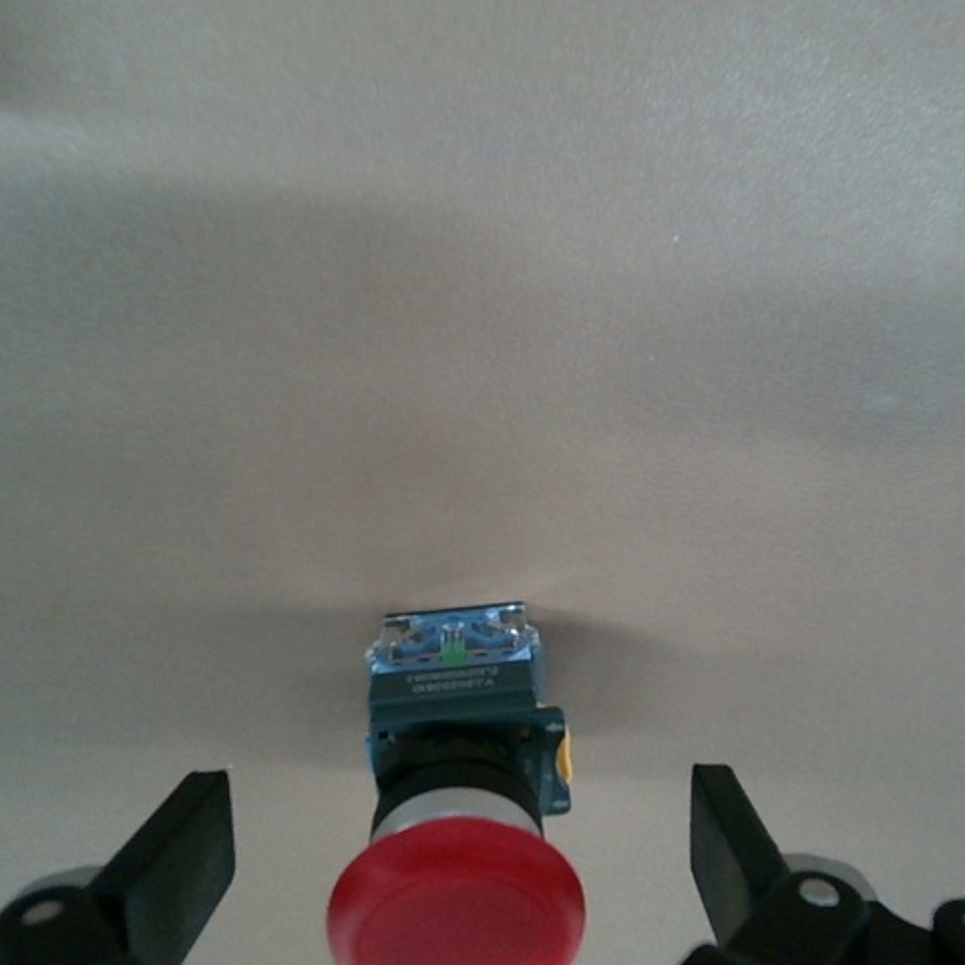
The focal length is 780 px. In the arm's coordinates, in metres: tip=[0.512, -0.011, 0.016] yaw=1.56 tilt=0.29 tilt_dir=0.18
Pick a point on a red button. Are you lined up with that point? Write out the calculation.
Red button: at (457, 917)
Going straight down, the gripper lands at: (466, 710)
Offset right in the picture: about 0.000 m
Offset up in the picture: about 0.021 m, after correcting for the viewing angle (in raw pixels, the point is below the landing spot)
Picture right, in the arm's axes = (cos(yaw), sin(yaw)) = (cos(1.56), sin(1.56)) = (0.011, 1.000)
Picture up, in the arm's axes = (-sin(yaw), cos(yaw)) = (-1.000, 0.011)
Move = offset right * picture right + offset up * picture up = 0.000 * (0.011, 1.000) + 0.021 * (-1.000, 0.011) = (-0.021, 0.000) m
New position = tip + move = (0.512, -0.011) + (-0.021, 0.000) = (0.491, -0.011) m
Length of the move = sqrt((-0.021)^2 + 0.000^2) = 0.021 m
Lined up (within 0.02 m)? 0.021 >= 0.02, so no
